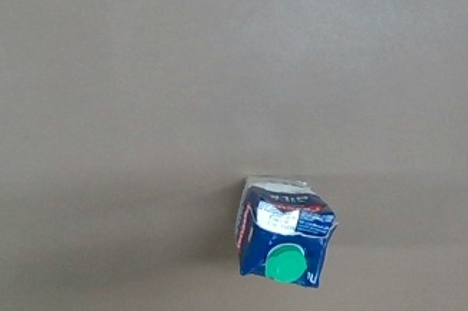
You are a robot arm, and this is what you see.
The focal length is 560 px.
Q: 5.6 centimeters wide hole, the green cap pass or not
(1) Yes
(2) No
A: (1)
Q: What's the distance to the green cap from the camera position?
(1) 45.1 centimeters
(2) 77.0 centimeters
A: (1)
